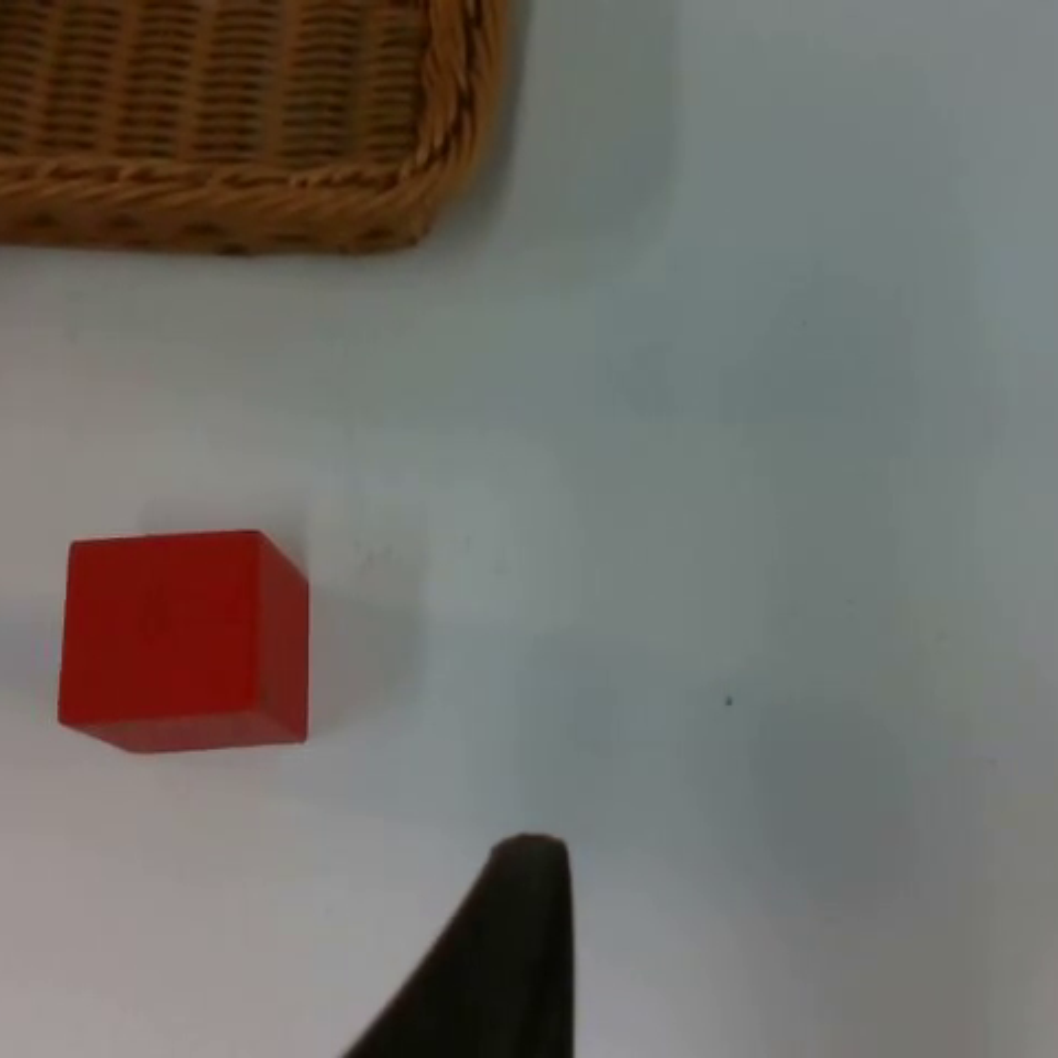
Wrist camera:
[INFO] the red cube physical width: 6.6 centimetres
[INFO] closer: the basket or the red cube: the red cube
